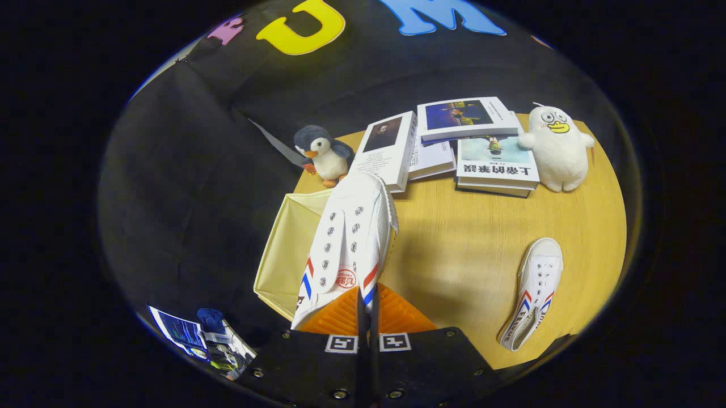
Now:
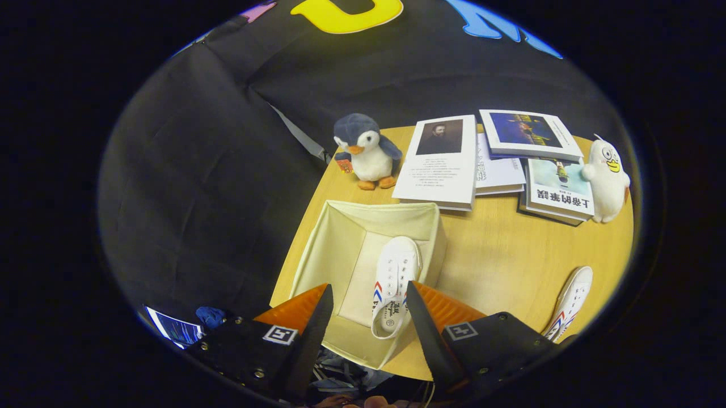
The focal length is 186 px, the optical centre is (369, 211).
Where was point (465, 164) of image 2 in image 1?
[396, 153]
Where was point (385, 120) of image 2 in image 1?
[346, 127]
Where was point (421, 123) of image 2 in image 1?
[370, 126]
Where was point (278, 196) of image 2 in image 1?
[266, 202]
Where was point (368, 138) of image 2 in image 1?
[319, 143]
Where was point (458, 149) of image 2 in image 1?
[393, 142]
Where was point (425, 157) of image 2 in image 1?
[368, 153]
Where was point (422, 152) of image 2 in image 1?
[367, 149]
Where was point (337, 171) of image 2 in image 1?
[308, 174]
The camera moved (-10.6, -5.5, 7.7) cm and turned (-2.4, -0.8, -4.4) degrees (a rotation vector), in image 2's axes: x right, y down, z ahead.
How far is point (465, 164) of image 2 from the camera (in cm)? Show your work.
In image 1: (396, 153)
Lens distortion: too large to triangulate
Depth by eye ~ 31.4 cm
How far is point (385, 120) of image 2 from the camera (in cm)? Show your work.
In image 1: (346, 127)
Lens distortion: too large to triangulate
Depth by eye ~ 63.2 cm
